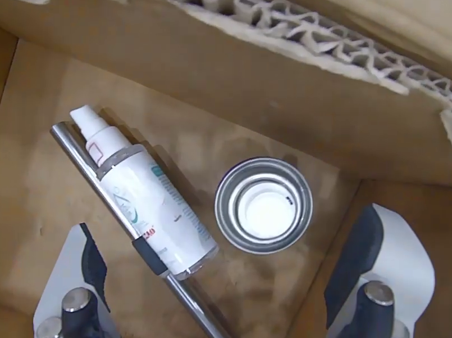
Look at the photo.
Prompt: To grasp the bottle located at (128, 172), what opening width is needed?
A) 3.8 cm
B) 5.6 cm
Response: A)

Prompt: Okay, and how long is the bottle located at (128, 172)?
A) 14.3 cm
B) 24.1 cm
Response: A)

